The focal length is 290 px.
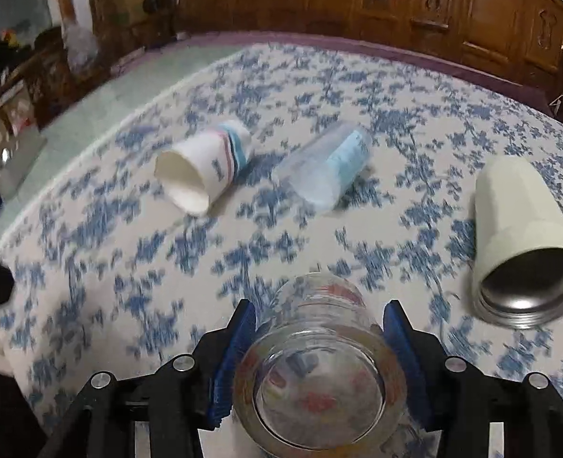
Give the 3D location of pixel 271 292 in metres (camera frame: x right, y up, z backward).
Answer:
(-0.008, -0.047, -0.215)

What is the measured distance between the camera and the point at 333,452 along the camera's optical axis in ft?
0.23

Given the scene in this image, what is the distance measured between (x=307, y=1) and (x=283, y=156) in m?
1.25

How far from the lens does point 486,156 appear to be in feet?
0.99

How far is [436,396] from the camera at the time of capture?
6.1 centimetres

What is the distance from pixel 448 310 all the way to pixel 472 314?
20mm

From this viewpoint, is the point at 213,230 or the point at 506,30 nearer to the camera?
the point at 213,230

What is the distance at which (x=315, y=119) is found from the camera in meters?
0.37

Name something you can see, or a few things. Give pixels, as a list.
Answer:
- clear printed glass cup (318, 370)

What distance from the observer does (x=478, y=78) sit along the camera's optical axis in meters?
0.77

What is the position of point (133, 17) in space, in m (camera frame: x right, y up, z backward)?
(-0.953, 1.263, -1.270)

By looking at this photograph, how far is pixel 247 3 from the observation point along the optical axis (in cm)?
122.8

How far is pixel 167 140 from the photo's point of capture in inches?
14.82

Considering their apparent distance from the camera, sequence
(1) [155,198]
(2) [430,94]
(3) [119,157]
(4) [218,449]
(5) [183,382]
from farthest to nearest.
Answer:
(2) [430,94] → (3) [119,157] → (1) [155,198] → (4) [218,449] → (5) [183,382]

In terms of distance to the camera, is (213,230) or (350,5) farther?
(350,5)

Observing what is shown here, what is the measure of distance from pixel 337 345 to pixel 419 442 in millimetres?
132

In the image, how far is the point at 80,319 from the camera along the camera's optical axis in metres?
0.21

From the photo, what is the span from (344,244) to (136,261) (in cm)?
18.7
